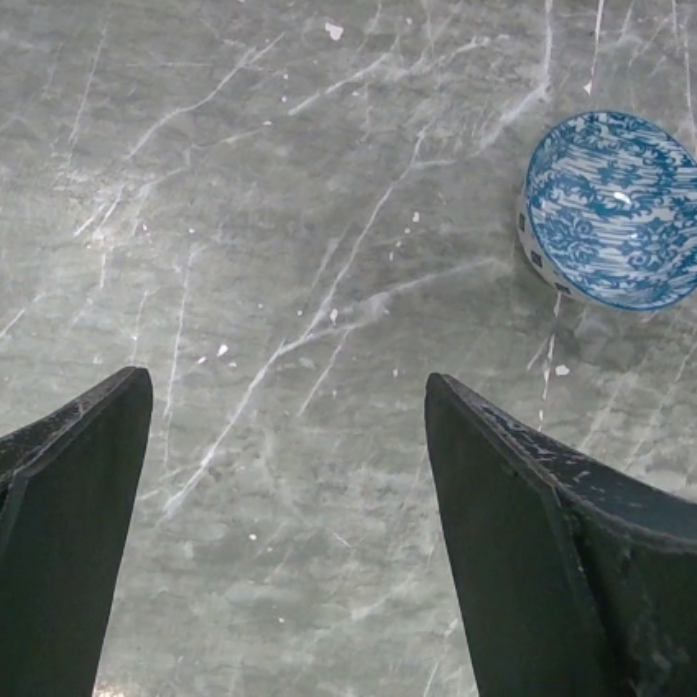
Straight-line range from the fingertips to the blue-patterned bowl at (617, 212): thirty-three centimetres.
